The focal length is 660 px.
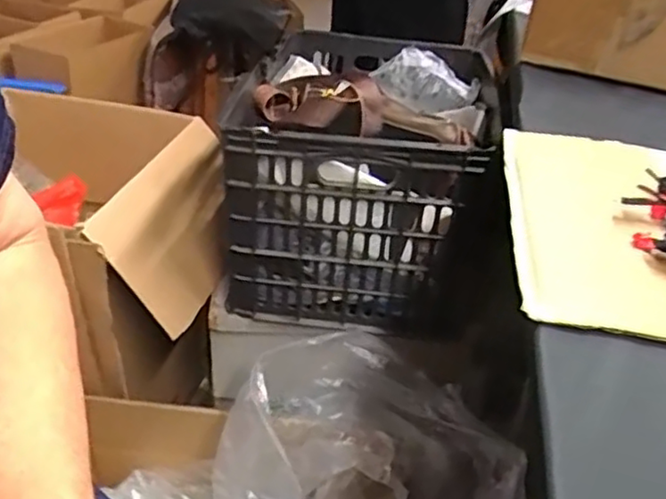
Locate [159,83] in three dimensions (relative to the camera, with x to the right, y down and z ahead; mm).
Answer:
(-441, -422, 1664)

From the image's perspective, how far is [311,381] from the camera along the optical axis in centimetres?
88.5

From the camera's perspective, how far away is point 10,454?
242mm

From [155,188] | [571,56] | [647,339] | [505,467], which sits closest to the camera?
[647,339]

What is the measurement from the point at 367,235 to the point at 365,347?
14.2 cm

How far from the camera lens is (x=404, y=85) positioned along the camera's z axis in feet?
3.551

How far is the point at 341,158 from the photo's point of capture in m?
0.776

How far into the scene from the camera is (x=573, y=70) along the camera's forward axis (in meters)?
0.854

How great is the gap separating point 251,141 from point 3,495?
0.580 metres

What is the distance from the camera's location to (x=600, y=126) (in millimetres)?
781

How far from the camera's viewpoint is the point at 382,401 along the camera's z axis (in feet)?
2.860

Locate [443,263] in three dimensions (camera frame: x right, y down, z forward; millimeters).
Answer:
(137, 17, 832)

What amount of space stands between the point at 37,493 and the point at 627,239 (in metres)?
0.436

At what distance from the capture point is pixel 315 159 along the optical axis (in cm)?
77.5

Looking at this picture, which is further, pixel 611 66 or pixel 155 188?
pixel 155 188

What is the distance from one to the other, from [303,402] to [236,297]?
0.554ft

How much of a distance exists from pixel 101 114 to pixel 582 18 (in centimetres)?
77.6

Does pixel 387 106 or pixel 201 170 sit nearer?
pixel 387 106

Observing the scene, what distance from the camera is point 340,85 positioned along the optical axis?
0.838 m

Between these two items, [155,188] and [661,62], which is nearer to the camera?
[661,62]

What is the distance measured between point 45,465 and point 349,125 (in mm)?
589

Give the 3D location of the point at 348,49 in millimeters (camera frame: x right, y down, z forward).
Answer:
(25, -340, 1129)

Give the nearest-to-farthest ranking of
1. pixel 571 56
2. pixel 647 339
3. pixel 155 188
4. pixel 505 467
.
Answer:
pixel 647 339
pixel 505 467
pixel 571 56
pixel 155 188
